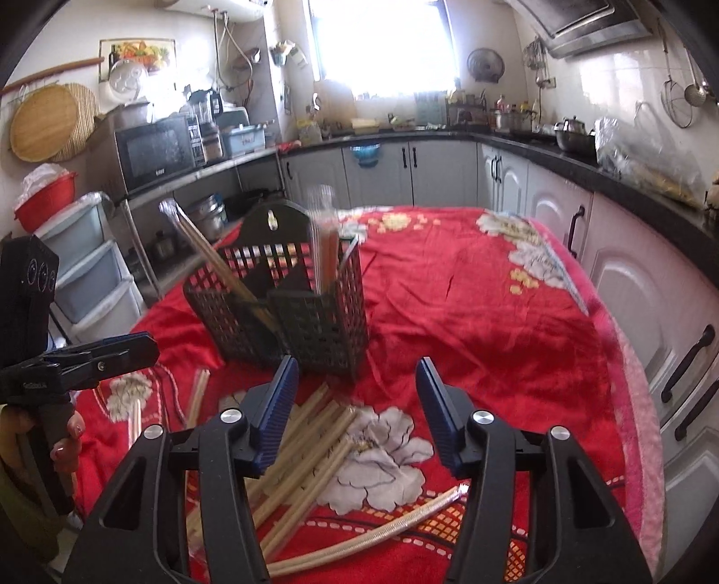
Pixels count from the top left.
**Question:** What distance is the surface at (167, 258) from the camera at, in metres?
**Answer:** 1.089 m

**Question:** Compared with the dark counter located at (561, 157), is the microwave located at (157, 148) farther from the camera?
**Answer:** Yep

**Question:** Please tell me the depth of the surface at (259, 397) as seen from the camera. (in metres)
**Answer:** 0.088 m

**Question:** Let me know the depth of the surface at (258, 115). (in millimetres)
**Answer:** 1666 mm

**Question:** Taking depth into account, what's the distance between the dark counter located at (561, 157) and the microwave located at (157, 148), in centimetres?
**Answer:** 131.0 cm

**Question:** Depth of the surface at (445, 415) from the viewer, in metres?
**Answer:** 0.079 m

